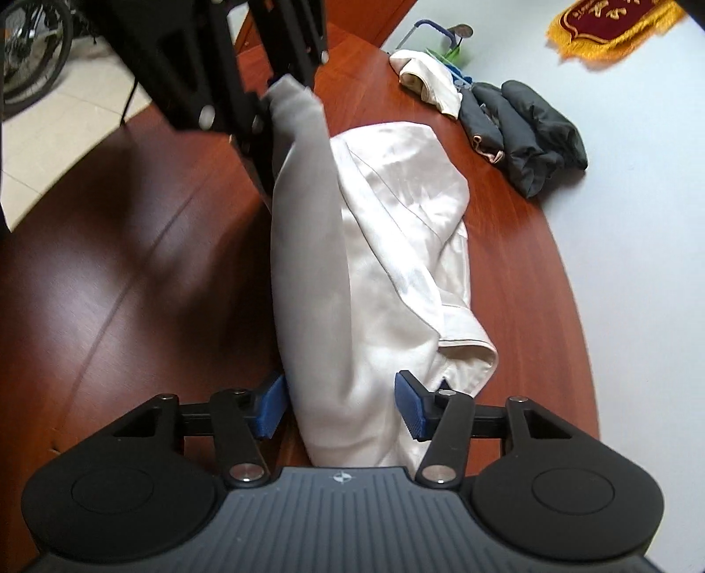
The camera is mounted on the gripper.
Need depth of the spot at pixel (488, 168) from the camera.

Approximately 556mm

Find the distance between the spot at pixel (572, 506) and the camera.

Approximately 36mm

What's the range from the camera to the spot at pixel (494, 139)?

Approximately 565mm

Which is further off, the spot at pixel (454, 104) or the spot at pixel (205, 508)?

The spot at pixel (454, 104)

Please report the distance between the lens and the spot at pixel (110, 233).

Approximately 148mm

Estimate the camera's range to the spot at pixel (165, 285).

Approximately 157mm

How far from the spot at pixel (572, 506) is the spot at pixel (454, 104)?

Approximately 824mm

